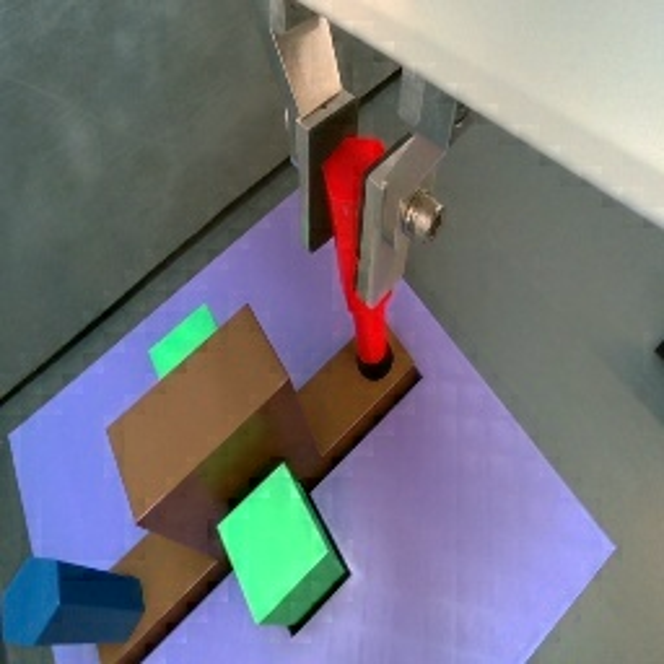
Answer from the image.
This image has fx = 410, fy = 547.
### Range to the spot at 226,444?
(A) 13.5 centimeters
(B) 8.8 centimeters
A

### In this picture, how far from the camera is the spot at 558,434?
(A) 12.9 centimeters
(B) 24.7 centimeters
B

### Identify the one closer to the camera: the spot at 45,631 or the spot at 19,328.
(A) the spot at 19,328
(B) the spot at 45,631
B

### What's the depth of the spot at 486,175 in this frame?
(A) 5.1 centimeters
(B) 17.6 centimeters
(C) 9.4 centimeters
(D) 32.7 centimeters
D

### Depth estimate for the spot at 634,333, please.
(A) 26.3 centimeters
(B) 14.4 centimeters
A

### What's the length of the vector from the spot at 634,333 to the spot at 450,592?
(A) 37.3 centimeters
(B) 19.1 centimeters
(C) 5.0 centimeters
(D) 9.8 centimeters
B

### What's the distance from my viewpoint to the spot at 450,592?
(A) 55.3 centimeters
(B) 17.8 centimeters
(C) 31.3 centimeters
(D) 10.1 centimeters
B

